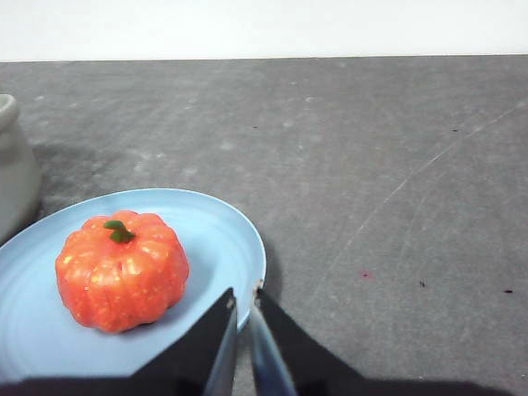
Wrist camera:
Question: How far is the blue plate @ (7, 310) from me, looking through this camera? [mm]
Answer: 281 millimetres

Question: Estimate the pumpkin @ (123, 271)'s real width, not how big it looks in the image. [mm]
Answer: 77 millimetres

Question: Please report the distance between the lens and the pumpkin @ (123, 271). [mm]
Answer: 235 millimetres

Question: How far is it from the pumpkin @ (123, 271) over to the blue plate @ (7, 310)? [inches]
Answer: 4.2 inches

